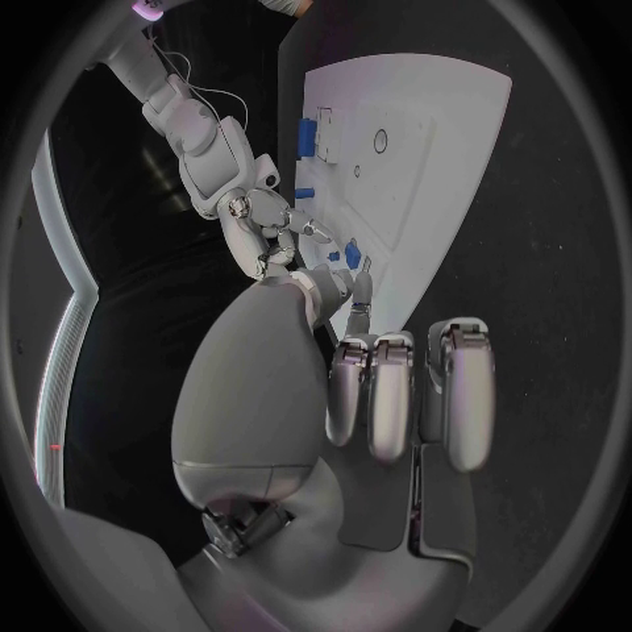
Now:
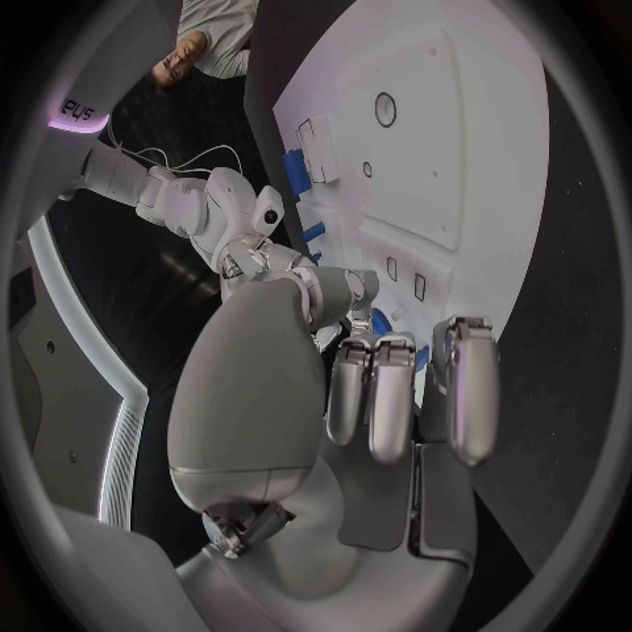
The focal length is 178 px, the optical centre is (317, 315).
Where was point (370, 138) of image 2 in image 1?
[366, 153]
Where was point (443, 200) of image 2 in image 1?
[393, 216]
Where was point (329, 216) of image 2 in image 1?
[320, 187]
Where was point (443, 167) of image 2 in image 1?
[399, 197]
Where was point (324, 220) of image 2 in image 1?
[315, 188]
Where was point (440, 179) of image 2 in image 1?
[396, 203]
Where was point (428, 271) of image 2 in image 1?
[374, 257]
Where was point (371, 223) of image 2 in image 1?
[348, 208]
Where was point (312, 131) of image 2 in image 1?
[330, 119]
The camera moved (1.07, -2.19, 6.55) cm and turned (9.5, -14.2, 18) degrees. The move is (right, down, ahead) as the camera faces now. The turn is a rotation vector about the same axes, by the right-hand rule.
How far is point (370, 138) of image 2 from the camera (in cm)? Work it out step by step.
In image 1: (366, 153)
Lens distortion: too large to triangulate
Estimated depth ≈ 11.6 cm
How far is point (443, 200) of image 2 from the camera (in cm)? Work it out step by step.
In image 1: (393, 216)
Lens distortion: too large to triangulate
Estimated depth ≈ 8.9 cm
